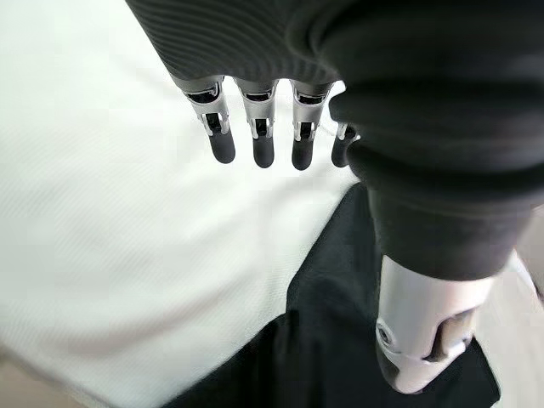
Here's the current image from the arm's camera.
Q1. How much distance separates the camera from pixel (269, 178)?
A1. 321 mm

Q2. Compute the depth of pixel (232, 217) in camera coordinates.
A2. 271 mm

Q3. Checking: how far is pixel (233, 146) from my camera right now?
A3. 165 mm

